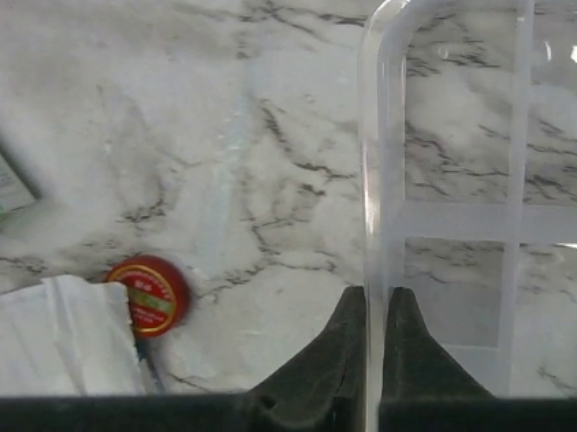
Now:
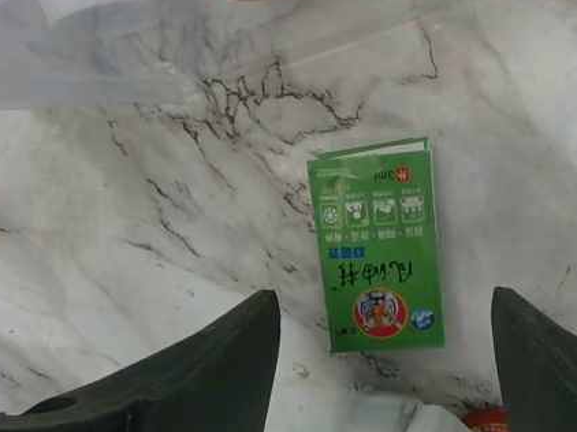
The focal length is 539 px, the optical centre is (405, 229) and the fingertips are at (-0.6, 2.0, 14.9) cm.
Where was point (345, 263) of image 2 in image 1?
out of view
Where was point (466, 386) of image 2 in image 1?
[101, 248]
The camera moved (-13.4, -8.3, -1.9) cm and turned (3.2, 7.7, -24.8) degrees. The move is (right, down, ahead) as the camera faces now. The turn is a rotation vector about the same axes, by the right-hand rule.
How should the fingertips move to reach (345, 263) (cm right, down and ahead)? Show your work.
Match in image 1: out of view, so can't triangulate
Depth ≈ 14.9 cm
Right of the camera = (x - centre x) × depth / focal length = (345 - 405) × 14.9 / 539 = -1.7 cm
Down from the camera = (y - centre y) × depth / focal length = (263 - 229) × 14.9 / 539 = 0.9 cm
From the fingertips = (right, down, depth) - fingertips = (-1.7, 0.9, 14.9) - (-0.6, 2.0, 14.9) = (-1.1, -1.1, 0.0) cm
Between the fingers? maybe
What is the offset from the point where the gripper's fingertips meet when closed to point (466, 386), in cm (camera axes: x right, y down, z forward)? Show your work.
Match in image 1: (101, 248)
Lens distortion: small
Corrected for the turn = (101, 248) rotated by (-3.2, -7.7, 24.8) degrees = (16, 123)
Disparity in x = 16 - 466 = -450 px
Pixels from centre = 16 - 405 = -389 px
Depth = (focal length × move right - pixels from centre × move ahead) / disparity = (539 × (-13.4) - (-389) × (-1.9)) / (-450) = (-7222.6 - 739.1) / (-450) = -7961.7 / (-450) = 17.7 cm
Right of the camera = (x - centre x) × depth / focal length = (466 - 405) × 17.7 / 539 = 2.0 cm
Down from the camera = (y - centre y) × depth / focal length = (386 - 229) × 17.7 / 539 = 5.2 cm
From the fingertips = (right, down, depth) - fingertips = (2.0, 5.2, 17.7) - (-0.6, 2.0, 14.9) = (2.6, 3.2, 2.8) cm
Between the fingers? no
